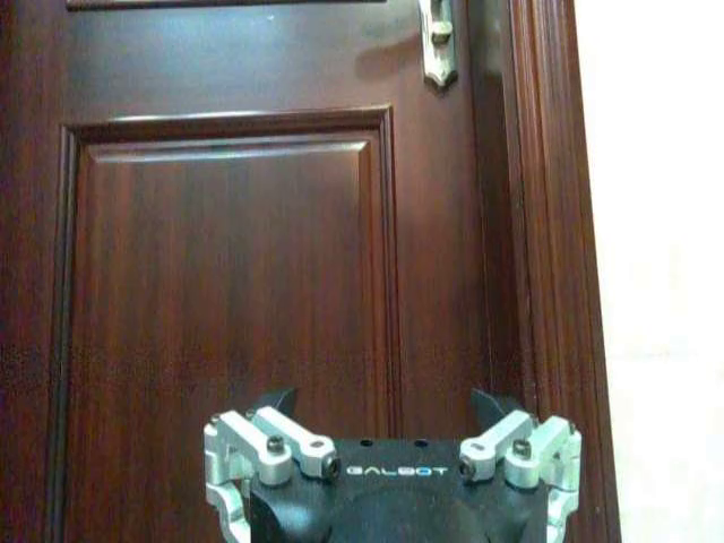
(1) I'd like the distance from the camera to the spot at pixel (60, 197).
A: 120.4 centimeters B: 28.8 centimeters C: 46.4 centimeters D: 74.7 centimeters
Solution: C: 46.4 centimeters
(2) Is the spot at pixel (627, 121) further away from the camera than the spot at pixel (190, 250)?
A: No B: Yes
Solution: A: No
(3) What depth would a depth sensor at the camera report for the spot at pixel (675, 511)?
A: 34.9 centimeters B: 16.5 centimeters
Solution: A: 34.9 centimeters
